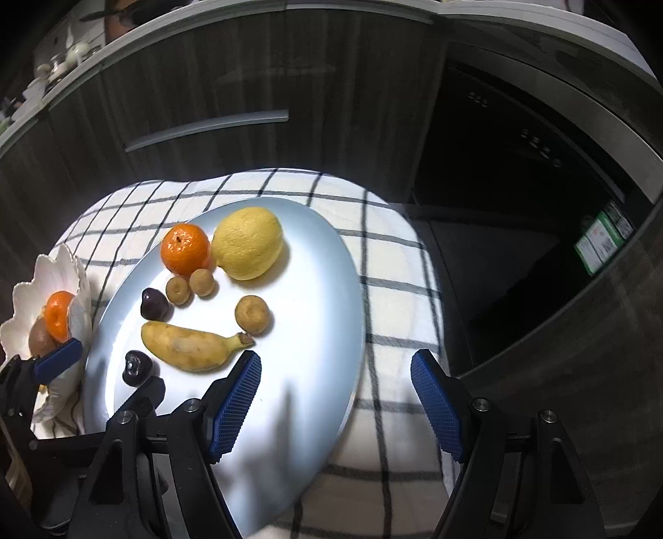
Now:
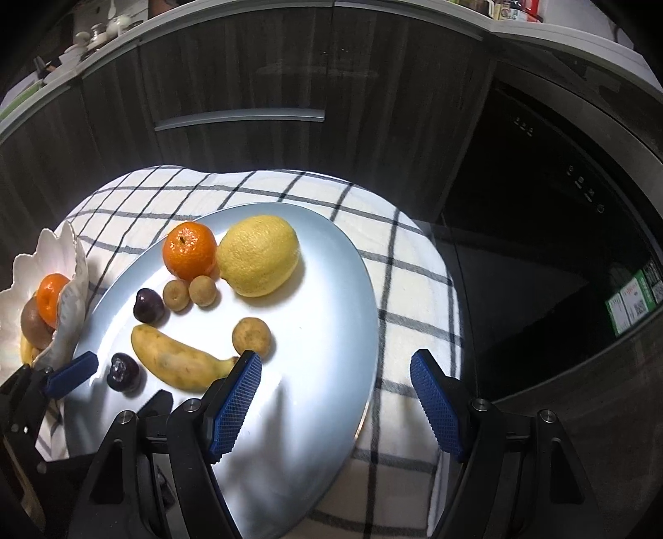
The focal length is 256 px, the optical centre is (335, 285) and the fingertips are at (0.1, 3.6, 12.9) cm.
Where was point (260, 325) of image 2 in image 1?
[258, 300]
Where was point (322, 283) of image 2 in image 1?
[307, 259]
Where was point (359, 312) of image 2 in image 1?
[343, 281]
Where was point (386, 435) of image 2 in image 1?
[384, 384]
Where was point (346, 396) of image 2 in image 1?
[341, 350]
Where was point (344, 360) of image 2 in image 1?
[335, 321]
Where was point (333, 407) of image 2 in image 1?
[330, 366]
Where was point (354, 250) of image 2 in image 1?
[331, 229]
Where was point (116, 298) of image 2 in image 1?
[120, 306]
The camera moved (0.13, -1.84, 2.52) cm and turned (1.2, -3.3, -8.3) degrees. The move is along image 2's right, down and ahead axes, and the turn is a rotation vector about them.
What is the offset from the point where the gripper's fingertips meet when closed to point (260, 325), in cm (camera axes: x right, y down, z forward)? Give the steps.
In image 1: (258, 300)
Lens distortion: small
With the camera's turn undone = (258, 300) rotated by (-1.2, 3.3, 8.3) degrees = (272, 295)
Parallax in y = 295 − 325 = -30 px
Pixels from centre = 295 − 285 = 10 px
Depth = (focal length × move down − pixels from centre × move ahead) / parallax = (256 × (-1.84) − 10 × 2.52) / (-30) = (-471.04 − 25.2) / (-30) = -496.24 / (-30) = 16.5 cm
Right of the camera ≈ -5.0 cm
Down from the camera ≈ 2.6 cm
Offset = (right, down, depth) − fingertips = (-5.0, 2.6, 16.5) − (0.1, 3.6, 12.9) = (-5.1, -1.0, 3.6) cm
Would the fingertips close on that exact spot? no
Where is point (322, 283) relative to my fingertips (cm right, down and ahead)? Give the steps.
In image 1: (307, 259)
Lens distortion: small
With the camera's turn undone = (307, 259) rotated by (-1.2, 3.3, 8.3) degrees = (325, 262)
Parallax in y = 262 − 283 = -21 px
Pixels from centre = 262 − 285 = -23 px
Depth = (focal length × move down − pixels from centre × move ahead) / parallax = (256 × (-1.84) − (-23) × 2.52) / (-21) = (-471.04 − (-57.96)) / (-21) = -413.08 / (-21) = 19.7 cm
Right of the camera = (x − centre x) × depth / focal length = (322 − 335) × 19.7 / 256 = -1.0 cm
Down from the camera = (y − centre y) × depth / focal length = (283 − 285) × 19.7 / 256 = -0.2 cm
Offset = (right, down, depth) − fingertips = (-1.0, -0.2, 19.7) − (0.1, 3.6, 12.9) = (-1.1, -3.8, 6.8) cm
Would the fingertips close on that exact spot? no
